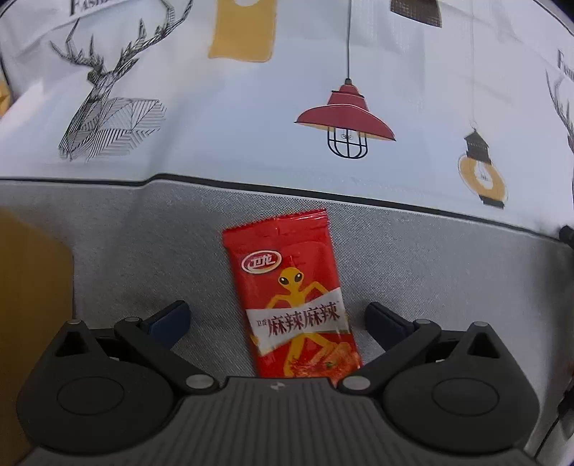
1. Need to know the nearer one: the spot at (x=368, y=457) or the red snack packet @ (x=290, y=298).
It's the spot at (x=368, y=457).
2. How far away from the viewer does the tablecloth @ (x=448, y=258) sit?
I'd say 16.2 cm.
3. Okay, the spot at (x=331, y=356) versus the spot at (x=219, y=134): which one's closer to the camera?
The spot at (x=331, y=356) sits closer.
